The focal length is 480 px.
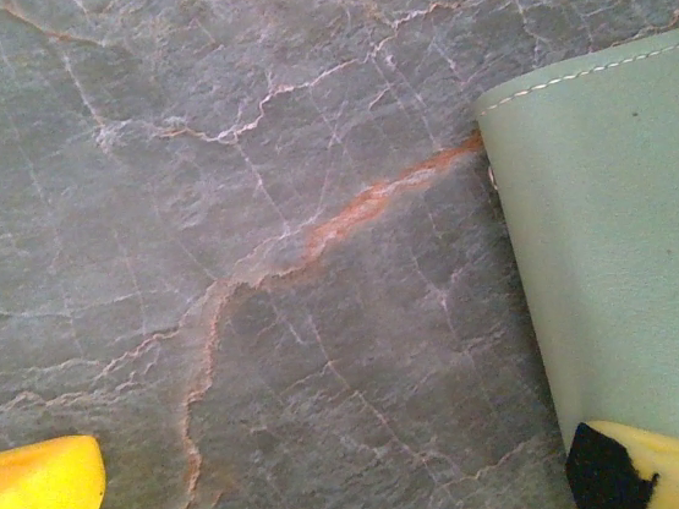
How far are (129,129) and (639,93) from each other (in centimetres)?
10.2

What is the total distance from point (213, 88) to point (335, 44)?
29 mm

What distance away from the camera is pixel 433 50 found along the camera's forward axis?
11.0 centimetres

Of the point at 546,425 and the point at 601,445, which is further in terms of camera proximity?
the point at 546,425

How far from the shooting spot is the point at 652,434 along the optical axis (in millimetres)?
83

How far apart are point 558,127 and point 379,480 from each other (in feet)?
0.258

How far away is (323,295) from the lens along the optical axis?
10.2 centimetres

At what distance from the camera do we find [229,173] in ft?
0.337

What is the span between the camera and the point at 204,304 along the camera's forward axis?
3.92 inches

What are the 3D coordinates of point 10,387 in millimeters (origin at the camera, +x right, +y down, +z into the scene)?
(-67, 27, 95)

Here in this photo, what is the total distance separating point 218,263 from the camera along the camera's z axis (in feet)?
0.331

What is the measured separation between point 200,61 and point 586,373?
10.2cm

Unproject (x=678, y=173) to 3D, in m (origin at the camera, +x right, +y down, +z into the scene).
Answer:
(0.063, -0.015, 0.090)

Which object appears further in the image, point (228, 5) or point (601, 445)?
point (228, 5)

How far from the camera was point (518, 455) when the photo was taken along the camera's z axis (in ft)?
0.336

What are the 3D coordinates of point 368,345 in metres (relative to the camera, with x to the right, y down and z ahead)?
(0.006, 0.019, 0.102)

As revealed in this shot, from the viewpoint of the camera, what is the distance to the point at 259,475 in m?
0.097

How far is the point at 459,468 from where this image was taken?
3.97 inches

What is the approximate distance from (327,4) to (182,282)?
0.069 metres
